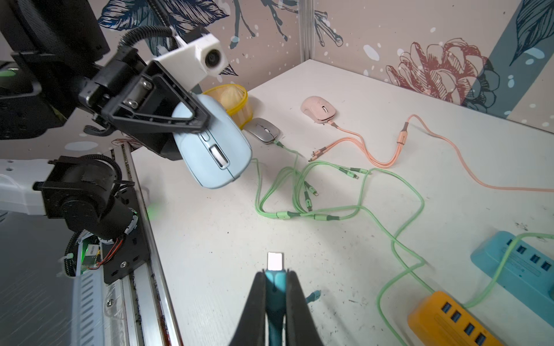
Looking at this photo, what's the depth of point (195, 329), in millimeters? About 266 millimeters
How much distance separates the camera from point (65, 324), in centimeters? About 29.3 centimeters
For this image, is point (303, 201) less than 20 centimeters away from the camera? No
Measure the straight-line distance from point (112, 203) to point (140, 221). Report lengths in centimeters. About 6.2 centimeters
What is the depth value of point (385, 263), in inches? About 11.0 inches
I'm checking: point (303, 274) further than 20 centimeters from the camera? Yes
